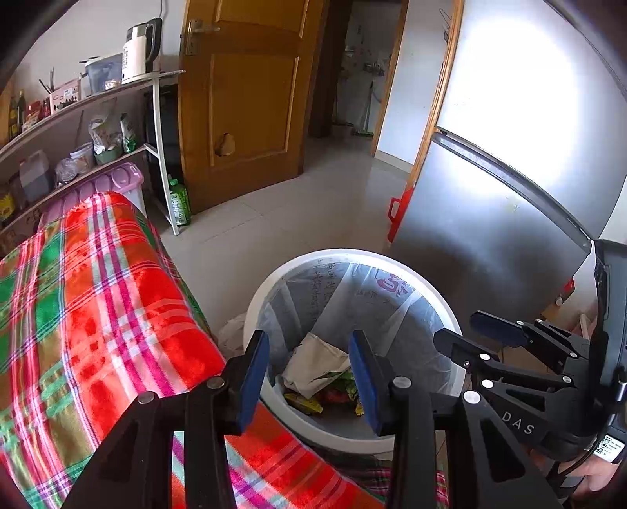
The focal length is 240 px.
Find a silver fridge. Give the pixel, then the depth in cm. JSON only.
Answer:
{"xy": [490, 235], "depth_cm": 43.8}

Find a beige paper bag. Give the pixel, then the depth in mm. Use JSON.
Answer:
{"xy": [314, 364], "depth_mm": 289}

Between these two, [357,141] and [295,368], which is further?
[357,141]

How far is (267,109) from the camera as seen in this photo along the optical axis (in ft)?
3.37

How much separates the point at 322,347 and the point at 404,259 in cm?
45.6

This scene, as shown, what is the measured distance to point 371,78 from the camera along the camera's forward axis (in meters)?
2.52

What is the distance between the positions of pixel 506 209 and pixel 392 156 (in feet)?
6.70

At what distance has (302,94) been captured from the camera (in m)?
1.11

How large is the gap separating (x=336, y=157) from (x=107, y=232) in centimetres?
210.6

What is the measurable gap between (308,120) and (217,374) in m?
1.54

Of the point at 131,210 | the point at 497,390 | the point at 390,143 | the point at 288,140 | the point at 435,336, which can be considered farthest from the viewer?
the point at 390,143

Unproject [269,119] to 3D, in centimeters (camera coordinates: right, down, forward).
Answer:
(-22.1, -82.7, 108.2)

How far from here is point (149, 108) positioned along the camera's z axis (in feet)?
2.44

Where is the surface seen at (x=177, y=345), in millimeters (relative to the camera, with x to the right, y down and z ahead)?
(-95, 51, 147)

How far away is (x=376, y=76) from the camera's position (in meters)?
2.51

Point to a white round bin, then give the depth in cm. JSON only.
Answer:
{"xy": [353, 255], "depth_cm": 31.3}

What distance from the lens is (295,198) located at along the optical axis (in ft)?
4.42

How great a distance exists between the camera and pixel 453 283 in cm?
57.3

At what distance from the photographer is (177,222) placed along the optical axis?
0.98 meters

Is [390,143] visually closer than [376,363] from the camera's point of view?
No
